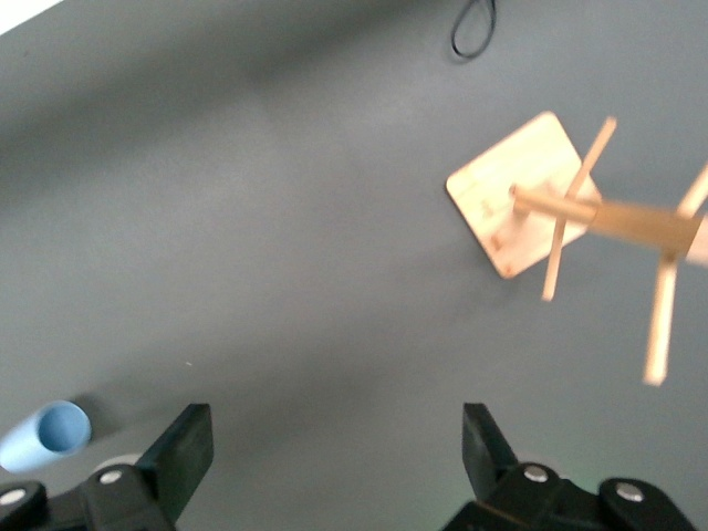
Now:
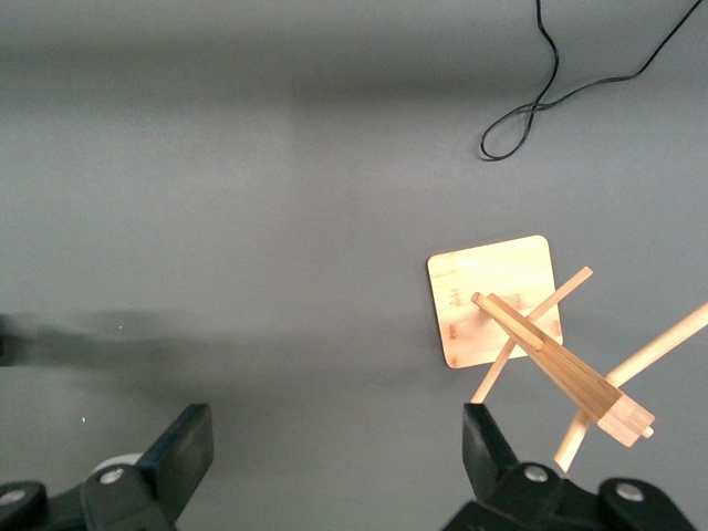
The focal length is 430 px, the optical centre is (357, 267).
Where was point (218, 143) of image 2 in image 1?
[202, 156]
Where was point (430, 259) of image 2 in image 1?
[448, 181]
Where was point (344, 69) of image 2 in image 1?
[289, 31]
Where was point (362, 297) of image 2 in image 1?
[396, 245]
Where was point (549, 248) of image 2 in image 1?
[559, 122]
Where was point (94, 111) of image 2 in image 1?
[77, 176]
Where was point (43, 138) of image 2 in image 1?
[44, 221]
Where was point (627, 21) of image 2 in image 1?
out of view
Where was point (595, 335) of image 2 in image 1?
[638, 189]
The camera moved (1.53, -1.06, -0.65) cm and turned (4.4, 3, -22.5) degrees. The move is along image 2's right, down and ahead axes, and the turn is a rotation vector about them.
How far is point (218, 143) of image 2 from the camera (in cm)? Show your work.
Match in image 1: (202, 156)
Lens distortion: small
With the camera's turn undone = (202, 156) rotated by (-4.4, -3, 22.5) degrees = (228, 134)
Shift in x = 228 - 218 = 10 px
Pixels from centre = 228 - 357 = -129 px
Depth = (focal length * move right - pixels from centre * move ahead) / shift = (430 * 1.53 - (-129) * (-0.65)) / 10 = (657.9 - 83.85) / 10 = 574.05 / 10 = 57.4 cm
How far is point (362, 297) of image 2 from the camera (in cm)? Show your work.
Match in image 1: (396, 245)
Lens distortion: small
With the camera's turn undone = (396, 245) rotated by (-4.4, -3, 22.5) degrees = (373, 289)
Shift in x = 373 - 362 = 11 px
Pixels from centre = 373 - 357 = 16 px
Depth = (focal length * move right - pixels from centre * move ahead) / shift = (430 * 1.53 - 16 * (-0.65)) / 11 = (657.9 - (-10.4)) / 11 = 668.3 / 11 = 60.8 cm
